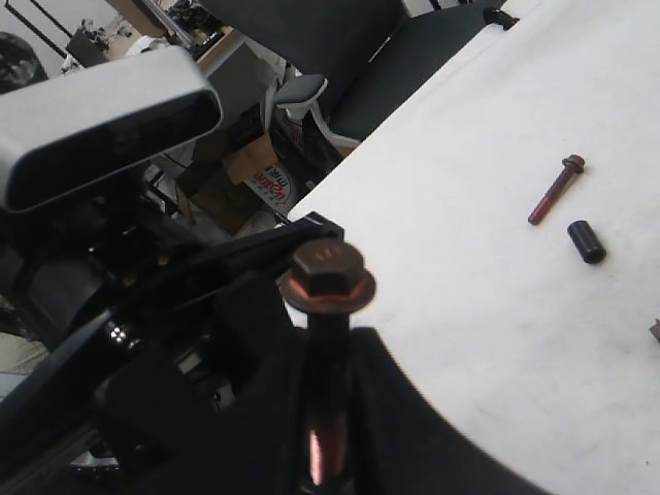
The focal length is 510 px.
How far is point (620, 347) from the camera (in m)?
0.354
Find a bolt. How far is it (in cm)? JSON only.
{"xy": [573, 164], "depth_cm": 46.4}
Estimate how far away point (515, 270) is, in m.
0.443
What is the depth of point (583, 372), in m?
0.359
